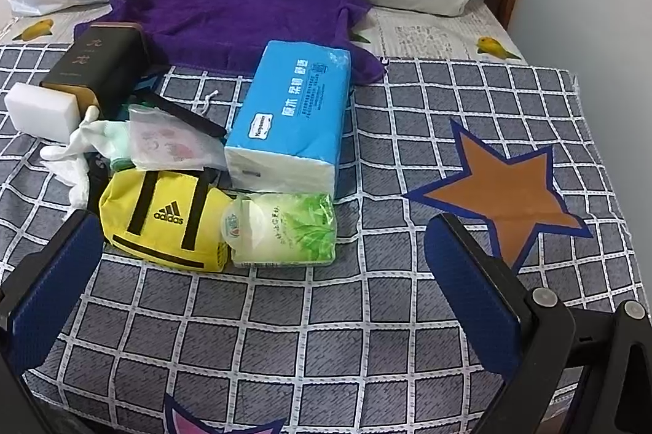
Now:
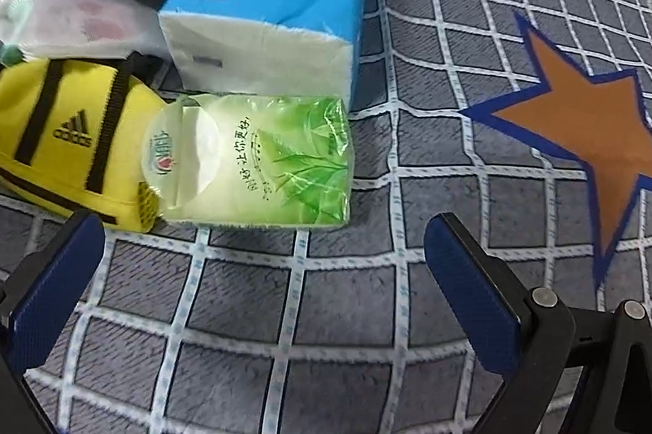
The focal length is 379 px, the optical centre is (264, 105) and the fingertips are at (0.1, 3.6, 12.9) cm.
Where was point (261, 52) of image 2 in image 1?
[284, 170]
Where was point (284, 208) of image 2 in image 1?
[300, 252]
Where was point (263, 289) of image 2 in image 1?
[290, 298]
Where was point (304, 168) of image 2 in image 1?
[310, 232]
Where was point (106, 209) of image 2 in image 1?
[196, 258]
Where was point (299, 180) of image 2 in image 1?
[307, 238]
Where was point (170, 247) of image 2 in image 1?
[234, 280]
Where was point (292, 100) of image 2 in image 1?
[302, 196]
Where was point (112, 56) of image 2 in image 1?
[191, 168]
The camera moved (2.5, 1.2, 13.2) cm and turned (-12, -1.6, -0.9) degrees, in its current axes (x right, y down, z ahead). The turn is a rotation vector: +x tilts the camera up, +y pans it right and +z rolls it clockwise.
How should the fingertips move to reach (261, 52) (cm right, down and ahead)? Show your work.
Same point in image 1: (284, 170)
Lens distortion: too large to triangulate
Depth ~ 16.2 cm
Right of the camera = (x - centre x) * depth / focal length = (261 - 264) * 16.2 / 379 = -0.1 cm
Down from the camera = (y - centre y) * depth / focal length = (52 - 105) * 16.2 / 379 = -2.3 cm
From the fingertips = (right, down, depth) - fingertips = (-0.1, -2.3, 16.2) - (0.1, 3.6, 12.9) = (-0.2, -5.9, 3.3) cm
Between the fingers? no
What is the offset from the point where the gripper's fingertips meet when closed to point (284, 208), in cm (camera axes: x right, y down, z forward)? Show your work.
Same point in image 1: (300, 252)
Lens distortion: too large to triangulate
Depth ~ 14.2 cm
Right of the camera = (x - centre x) * depth / focal length = (284 - 264) * 14.2 / 379 = 0.7 cm
Down from the camera = (y - centre y) * depth / focal length = (208 - 105) * 14.2 / 379 = 3.9 cm
From the fingertips = (right, down, depth) - fingertips = (0.7, 3.9, 14.2) - (0.1, 3.6, 12.9) = (0.6, 0.3, 1.3) cm
Between the fingers? maybe
